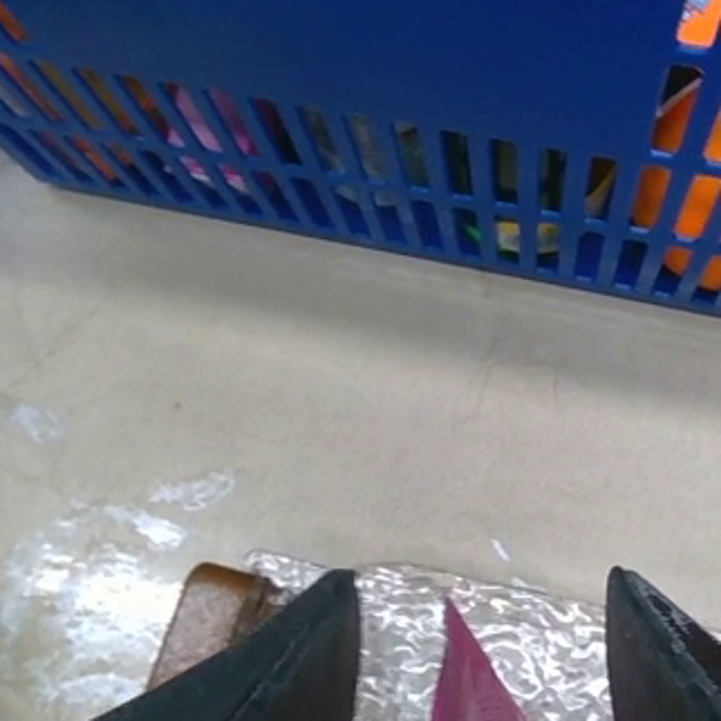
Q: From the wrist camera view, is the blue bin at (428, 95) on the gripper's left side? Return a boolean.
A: true
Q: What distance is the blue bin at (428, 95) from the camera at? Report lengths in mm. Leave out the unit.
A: 251
